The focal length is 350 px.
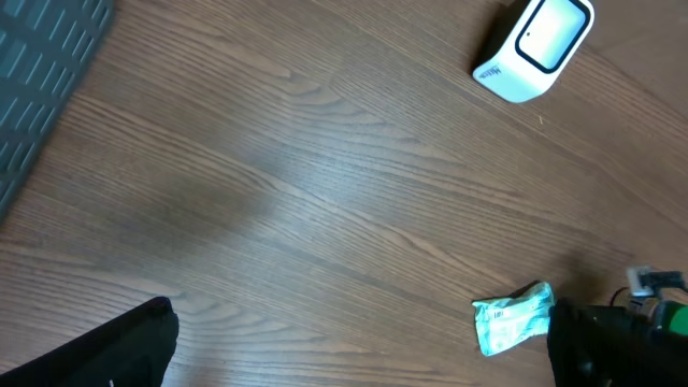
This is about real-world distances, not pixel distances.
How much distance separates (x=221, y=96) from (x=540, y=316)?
0.537 meters

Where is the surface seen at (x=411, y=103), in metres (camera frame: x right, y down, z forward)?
(0.087, -0.119, 0.459)

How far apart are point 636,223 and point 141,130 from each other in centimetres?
75.3

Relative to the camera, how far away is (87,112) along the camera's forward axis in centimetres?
36.1

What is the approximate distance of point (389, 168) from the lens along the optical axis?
45.7cm

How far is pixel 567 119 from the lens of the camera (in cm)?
53.2

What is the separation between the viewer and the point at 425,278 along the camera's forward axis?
48.1cm

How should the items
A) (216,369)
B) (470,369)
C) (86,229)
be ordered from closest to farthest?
(86,229) < (216,369) < (470,369)

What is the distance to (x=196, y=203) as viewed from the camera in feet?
1.296

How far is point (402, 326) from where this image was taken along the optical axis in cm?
47.6

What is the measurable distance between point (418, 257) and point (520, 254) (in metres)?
0.171

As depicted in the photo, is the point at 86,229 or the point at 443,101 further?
the point at 443,101

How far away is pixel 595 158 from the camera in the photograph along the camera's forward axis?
1.809 ft

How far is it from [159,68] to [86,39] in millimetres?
74

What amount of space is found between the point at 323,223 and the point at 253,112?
156mm

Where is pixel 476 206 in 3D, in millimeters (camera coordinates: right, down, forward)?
(187, 18, 496)

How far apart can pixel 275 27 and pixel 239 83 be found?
0.080 m

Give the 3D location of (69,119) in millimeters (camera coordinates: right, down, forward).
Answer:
(-285, -77, 357)

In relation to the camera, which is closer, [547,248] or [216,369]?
[216,369]

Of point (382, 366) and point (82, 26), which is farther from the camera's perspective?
point (382, 366)

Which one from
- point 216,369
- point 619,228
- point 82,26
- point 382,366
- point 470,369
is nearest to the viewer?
point 82,26

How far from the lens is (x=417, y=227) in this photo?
1.551ft

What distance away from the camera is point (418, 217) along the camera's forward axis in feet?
1.548
